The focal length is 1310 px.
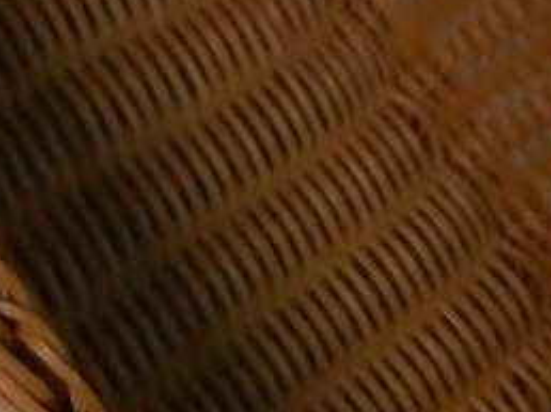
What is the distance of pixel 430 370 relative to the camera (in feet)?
1.092

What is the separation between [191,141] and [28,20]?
4.8 cm

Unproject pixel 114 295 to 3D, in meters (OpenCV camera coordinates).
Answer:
(-0.037, 0.020, 0.296)

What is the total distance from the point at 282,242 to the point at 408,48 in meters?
0.066

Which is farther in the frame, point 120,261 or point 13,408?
point 120,261

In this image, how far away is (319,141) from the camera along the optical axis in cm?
33.9

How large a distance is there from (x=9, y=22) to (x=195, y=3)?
51 millimetres

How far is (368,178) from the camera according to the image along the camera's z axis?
1.123 feet

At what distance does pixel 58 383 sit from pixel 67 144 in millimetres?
99

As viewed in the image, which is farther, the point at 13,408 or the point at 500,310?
the point at 500,310

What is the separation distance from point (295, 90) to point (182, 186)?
0.044 meters

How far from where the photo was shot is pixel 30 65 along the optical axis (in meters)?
0.307

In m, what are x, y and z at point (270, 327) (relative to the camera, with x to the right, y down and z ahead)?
(-0.001, 0.029, 0.313)

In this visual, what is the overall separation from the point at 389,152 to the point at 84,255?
93mm

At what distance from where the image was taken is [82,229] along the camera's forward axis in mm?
298

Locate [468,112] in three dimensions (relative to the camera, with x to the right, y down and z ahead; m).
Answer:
(0.050, -0.024, 0.349)

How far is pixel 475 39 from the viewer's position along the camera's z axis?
34.3 centimetres

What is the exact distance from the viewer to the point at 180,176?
31.6cm

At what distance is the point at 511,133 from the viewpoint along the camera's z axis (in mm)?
346

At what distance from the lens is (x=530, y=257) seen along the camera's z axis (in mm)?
353
